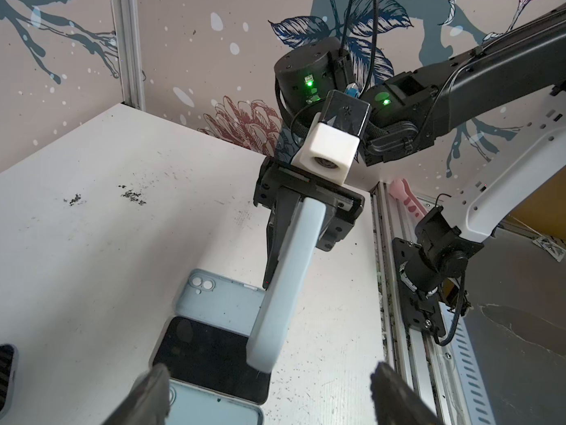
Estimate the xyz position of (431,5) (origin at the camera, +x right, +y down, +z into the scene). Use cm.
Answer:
(27.5, -36.0, 53.1)

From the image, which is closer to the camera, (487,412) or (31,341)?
(31,341)

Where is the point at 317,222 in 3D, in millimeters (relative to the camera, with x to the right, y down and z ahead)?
(15, 4, 122)

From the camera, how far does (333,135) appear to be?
0.182 meters

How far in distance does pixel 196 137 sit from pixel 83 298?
0.451m

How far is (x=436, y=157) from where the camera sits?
2.362 ft

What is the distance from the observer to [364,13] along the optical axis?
0.557 m

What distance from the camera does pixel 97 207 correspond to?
0.468 meters

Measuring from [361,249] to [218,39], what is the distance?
548 mm

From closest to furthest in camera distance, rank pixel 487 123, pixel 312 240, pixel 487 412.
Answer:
pixel 312 240 < pixel 487 412 < pixel 487 123

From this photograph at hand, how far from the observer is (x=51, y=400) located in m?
0.280

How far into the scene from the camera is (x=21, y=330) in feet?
1.031

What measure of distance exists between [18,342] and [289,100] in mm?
403

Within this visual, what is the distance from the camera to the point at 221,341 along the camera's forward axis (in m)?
0.364

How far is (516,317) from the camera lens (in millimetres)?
555

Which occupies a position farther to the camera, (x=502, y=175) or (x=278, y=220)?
(x=502, y=175)

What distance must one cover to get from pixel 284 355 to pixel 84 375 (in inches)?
9.59

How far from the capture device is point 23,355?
0.977 feet

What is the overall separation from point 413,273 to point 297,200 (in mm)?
370

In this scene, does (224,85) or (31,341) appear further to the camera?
(224,85)

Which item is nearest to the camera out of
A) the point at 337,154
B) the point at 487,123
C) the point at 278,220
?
the point at 337,154

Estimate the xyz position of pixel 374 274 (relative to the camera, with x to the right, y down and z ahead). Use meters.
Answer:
(0.176, 0.111, 0.538)

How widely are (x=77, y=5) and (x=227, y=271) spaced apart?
0.582 metres
